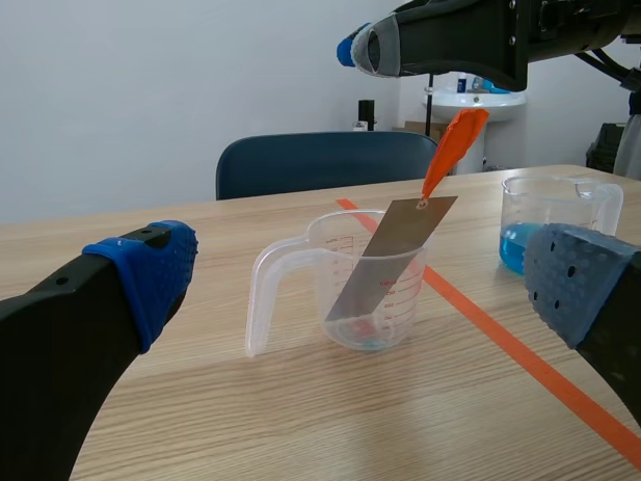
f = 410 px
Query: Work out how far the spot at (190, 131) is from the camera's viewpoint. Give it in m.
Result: approximately 1.273m
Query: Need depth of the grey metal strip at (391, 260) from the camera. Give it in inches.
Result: approximately 10.2in
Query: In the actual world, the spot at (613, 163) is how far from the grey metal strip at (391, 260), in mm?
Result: approximately 2346mm
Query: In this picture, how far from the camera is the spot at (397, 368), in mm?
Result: approximately 291mm
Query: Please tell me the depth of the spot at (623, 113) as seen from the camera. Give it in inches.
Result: approximately 87.4in
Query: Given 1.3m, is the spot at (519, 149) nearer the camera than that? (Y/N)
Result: N
